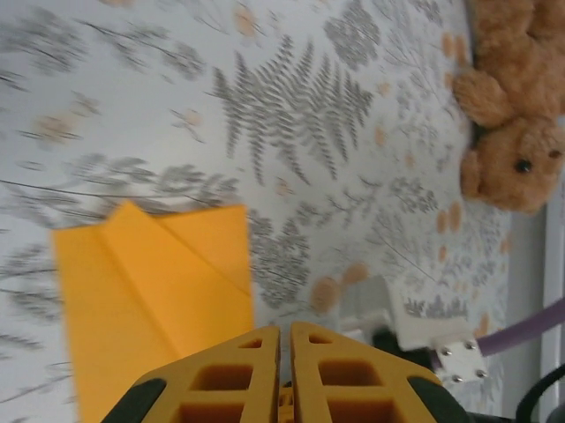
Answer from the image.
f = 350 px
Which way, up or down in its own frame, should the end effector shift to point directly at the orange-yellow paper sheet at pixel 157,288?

Go down.

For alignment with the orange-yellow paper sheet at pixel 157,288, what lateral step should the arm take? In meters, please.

Something like 0.063 metres to the left.

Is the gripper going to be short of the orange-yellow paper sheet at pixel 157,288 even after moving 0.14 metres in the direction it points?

No

